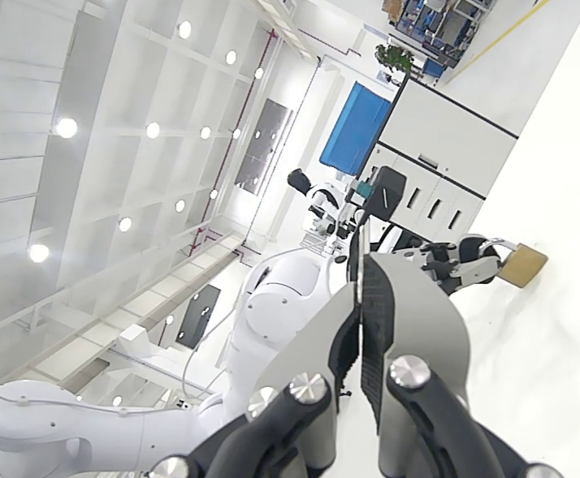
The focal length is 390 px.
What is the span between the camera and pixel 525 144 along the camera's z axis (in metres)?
0.542

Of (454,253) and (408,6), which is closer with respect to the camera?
(454,253)

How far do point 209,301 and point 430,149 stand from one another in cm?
433.2

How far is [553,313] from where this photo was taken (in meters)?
0.321

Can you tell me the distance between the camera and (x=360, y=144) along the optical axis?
2.104 metres

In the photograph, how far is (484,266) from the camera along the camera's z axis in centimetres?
38.6

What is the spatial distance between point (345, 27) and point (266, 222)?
114.85 inches

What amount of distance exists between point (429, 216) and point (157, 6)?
3625 millimetres

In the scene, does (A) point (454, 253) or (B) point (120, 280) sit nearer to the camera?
(A) point (454, 253)

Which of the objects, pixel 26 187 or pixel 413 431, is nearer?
pixel 413 431

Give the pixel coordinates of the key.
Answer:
[362, 279]

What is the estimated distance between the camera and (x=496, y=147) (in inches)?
70.02

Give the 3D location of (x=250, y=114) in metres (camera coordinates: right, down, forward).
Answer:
(-0.593, -1.809, 6.018)

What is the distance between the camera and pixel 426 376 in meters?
0.078

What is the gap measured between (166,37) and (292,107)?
206.8 cm

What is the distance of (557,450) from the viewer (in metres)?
0.248

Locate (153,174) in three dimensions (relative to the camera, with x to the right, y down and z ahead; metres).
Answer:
(-1.680, -0.782, 5.068)

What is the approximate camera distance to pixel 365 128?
6.842ft
